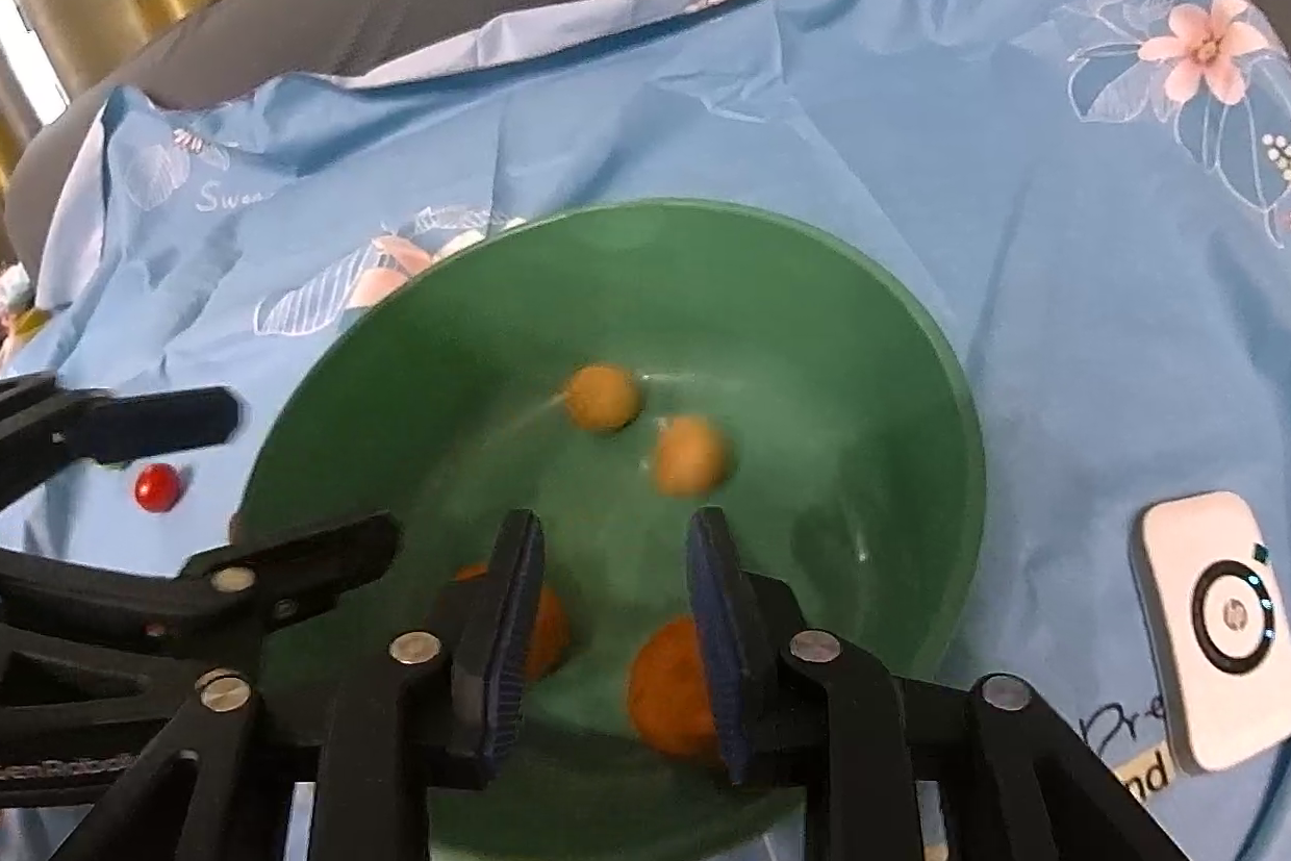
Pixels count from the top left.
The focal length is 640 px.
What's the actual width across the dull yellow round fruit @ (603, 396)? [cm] I'd say 2.9cm.
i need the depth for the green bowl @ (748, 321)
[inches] 8.7in, roughly.
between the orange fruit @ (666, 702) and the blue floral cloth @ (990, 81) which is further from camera The blue floral cloth sits farther back.
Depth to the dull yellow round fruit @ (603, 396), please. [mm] 238mm, roughly.
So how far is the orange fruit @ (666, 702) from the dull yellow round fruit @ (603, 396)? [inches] 4.8in or so.
